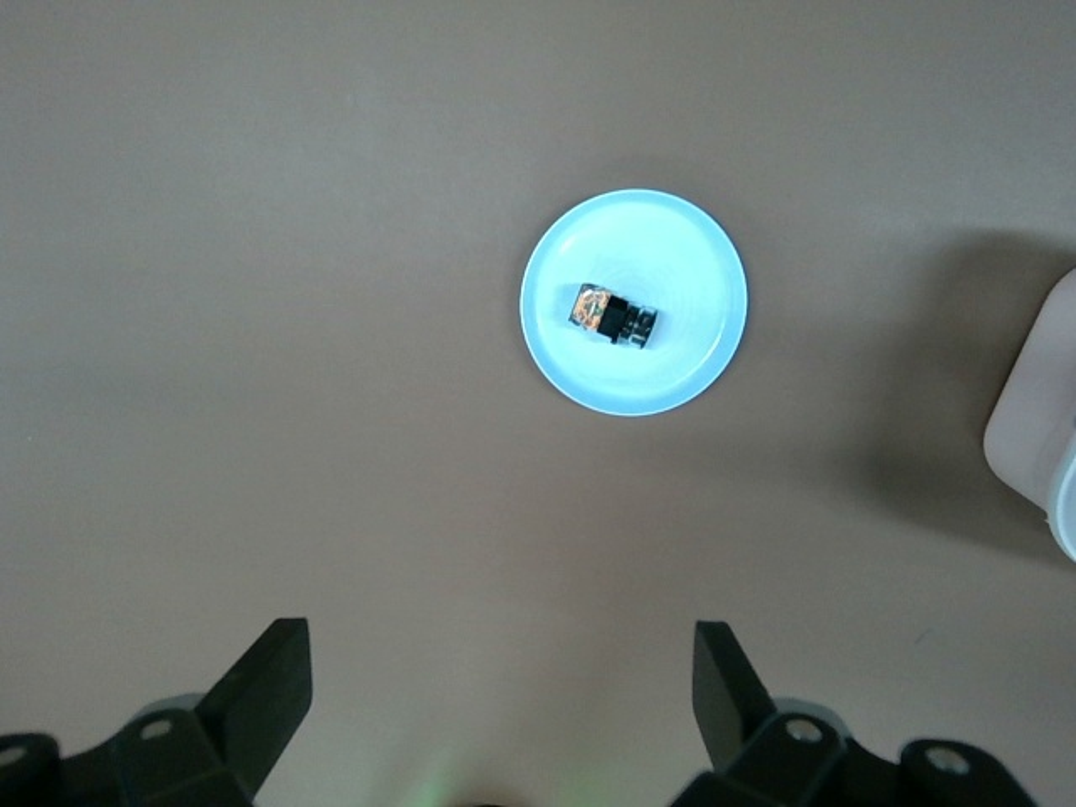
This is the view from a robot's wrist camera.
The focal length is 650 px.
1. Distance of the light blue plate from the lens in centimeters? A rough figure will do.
It's 54 centimeters away.
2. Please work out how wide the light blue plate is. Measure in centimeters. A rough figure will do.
That'd be about 19 centimeters.
